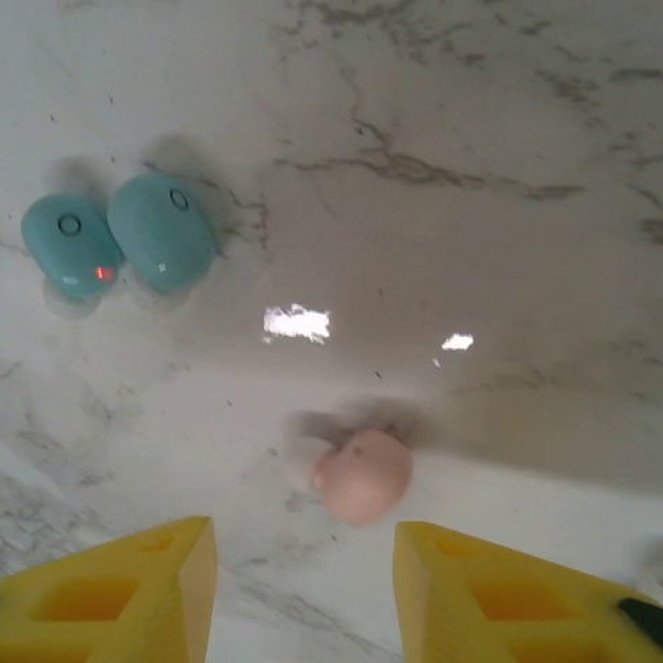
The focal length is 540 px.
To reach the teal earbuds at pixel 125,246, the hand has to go left.
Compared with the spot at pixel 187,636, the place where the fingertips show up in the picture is higher.
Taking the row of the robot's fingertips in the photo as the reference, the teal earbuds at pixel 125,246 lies above it.
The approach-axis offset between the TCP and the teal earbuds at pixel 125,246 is 2.4 cm.
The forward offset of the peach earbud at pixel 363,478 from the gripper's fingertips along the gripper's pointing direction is 1.2 cm.
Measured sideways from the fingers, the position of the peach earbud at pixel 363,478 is 1.0 cm to the right.
